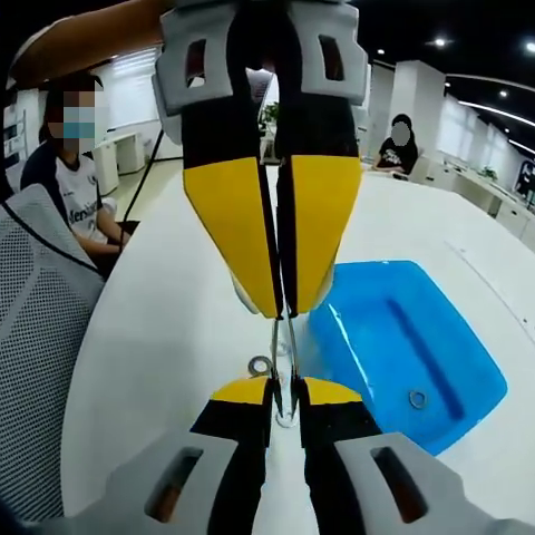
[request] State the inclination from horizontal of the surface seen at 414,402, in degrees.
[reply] 0
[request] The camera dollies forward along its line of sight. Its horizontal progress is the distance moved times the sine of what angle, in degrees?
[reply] 53
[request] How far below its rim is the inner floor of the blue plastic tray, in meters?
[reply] 0.05
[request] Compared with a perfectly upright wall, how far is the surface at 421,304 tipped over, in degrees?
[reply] 6
